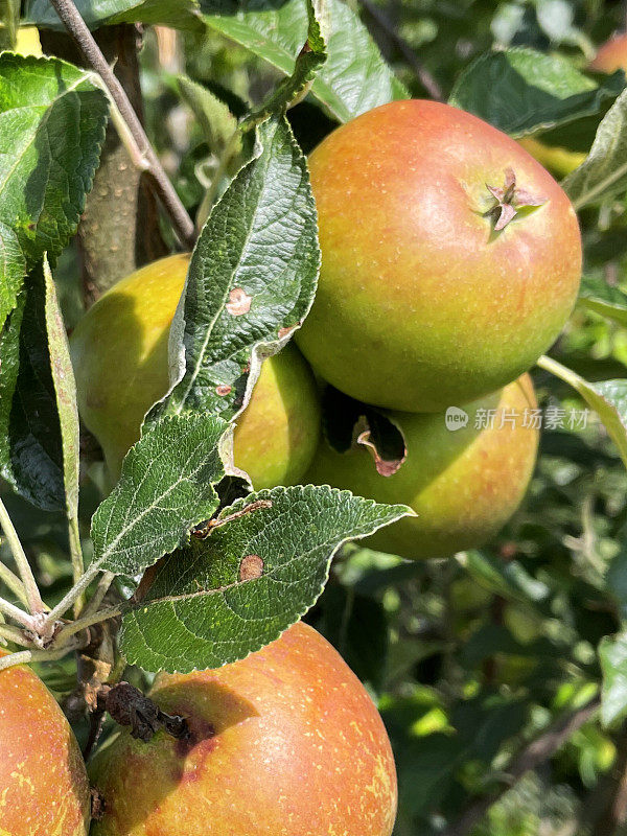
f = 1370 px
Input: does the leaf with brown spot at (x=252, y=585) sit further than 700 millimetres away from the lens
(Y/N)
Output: N.
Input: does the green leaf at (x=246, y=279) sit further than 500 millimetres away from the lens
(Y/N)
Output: N.
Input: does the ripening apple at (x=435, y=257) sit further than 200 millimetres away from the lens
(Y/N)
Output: Y.
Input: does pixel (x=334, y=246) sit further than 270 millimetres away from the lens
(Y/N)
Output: Y.
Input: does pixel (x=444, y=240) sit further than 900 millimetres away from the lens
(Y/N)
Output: N.
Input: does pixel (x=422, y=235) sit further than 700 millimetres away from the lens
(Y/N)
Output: N.
